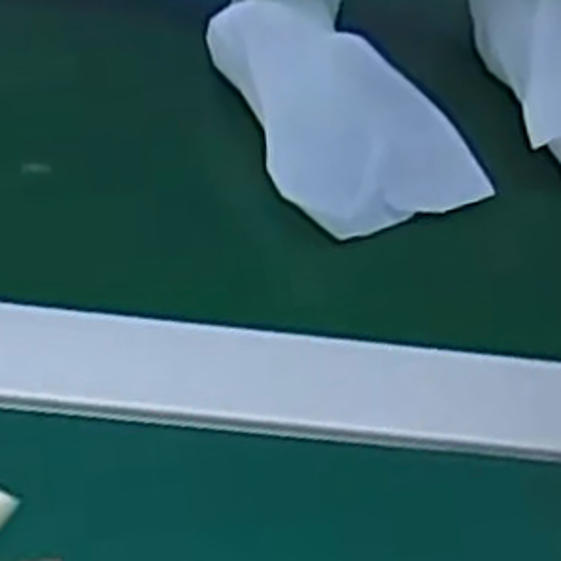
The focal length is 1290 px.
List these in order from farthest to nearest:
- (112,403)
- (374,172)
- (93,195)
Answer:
1. (93,195)
2. (374,172)
3. (112,403)

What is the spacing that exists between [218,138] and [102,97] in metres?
0.056

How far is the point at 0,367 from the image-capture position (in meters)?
0.425

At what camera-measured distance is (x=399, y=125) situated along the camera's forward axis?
50.0cm

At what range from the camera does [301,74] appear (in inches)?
19.57

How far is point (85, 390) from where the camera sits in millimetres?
428

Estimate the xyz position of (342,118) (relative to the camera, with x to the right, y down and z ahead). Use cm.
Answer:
(2.4, -6.1, 49.4)

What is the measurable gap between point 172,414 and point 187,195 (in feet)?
0.499

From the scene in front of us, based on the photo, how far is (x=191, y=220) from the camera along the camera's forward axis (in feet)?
1.819

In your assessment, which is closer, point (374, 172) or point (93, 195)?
point (374, 172)

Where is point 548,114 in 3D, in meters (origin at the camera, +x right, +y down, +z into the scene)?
(0.103, -0.064, 0.504)

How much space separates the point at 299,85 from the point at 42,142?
131 millimetres

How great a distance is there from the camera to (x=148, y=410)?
43.3 centimetres

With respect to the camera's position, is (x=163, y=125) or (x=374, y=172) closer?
(x=374, y=172)

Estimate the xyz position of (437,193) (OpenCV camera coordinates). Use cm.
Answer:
(6.0, -3.3, 49.9)

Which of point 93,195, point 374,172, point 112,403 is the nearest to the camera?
point 112,403

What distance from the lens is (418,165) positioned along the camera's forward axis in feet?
1.631

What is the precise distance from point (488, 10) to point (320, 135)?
0.404 ft

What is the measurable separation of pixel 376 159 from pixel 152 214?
11.4cm

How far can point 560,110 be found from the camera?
0.506 m

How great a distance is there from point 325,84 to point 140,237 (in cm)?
10.9

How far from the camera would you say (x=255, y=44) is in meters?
0.501
